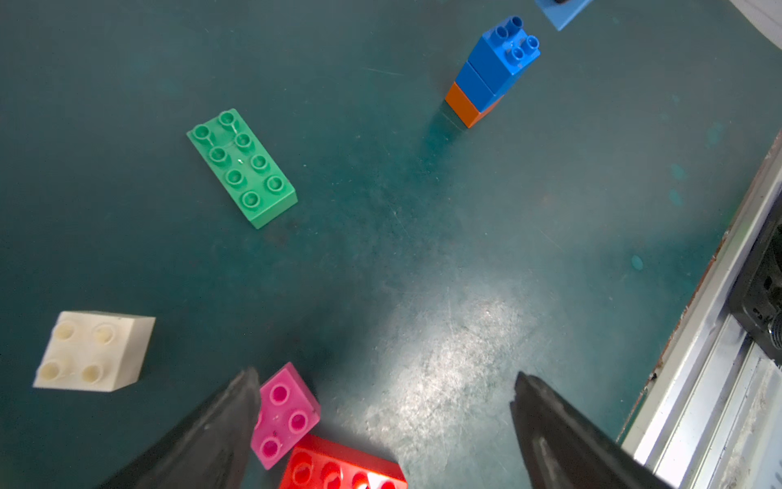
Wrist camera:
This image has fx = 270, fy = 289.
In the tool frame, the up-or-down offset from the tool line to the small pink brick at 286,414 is five centimetres down.
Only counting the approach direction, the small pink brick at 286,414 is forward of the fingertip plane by two centimetres.
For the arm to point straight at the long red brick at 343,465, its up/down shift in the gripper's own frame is seven centimetres down.
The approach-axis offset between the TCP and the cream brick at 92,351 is three centimetres.
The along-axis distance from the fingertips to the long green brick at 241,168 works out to ten centimetres.
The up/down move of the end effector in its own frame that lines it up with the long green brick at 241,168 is five centimetres up.
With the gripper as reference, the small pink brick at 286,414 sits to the left.
